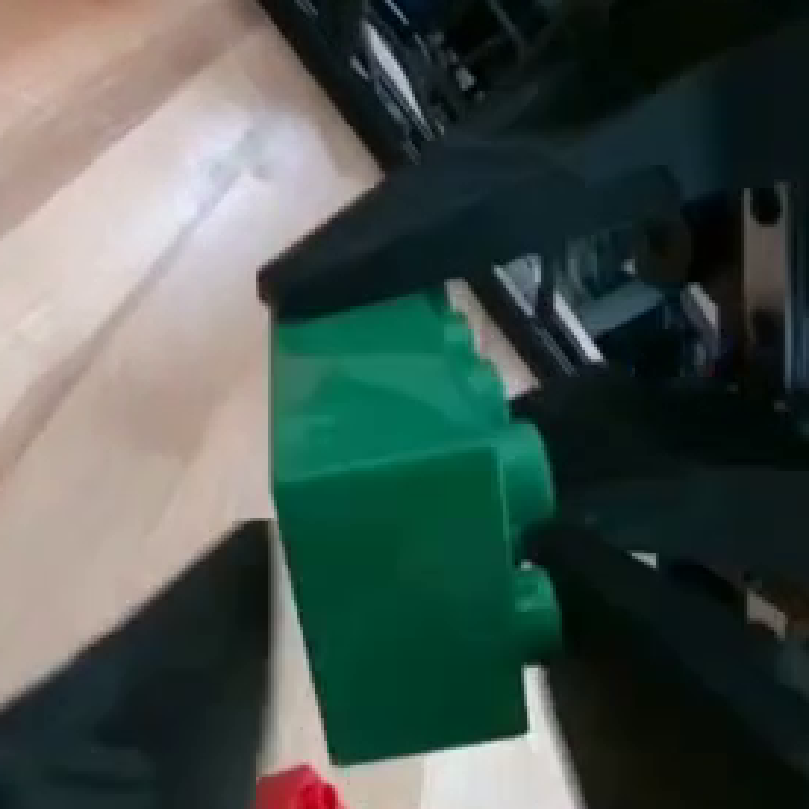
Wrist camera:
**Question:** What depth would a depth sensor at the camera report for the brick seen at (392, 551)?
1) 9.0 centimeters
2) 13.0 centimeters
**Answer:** 1

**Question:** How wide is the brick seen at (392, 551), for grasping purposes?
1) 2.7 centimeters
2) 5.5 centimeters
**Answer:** 1

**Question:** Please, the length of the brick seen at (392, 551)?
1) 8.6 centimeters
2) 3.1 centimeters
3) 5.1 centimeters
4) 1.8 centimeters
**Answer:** 3

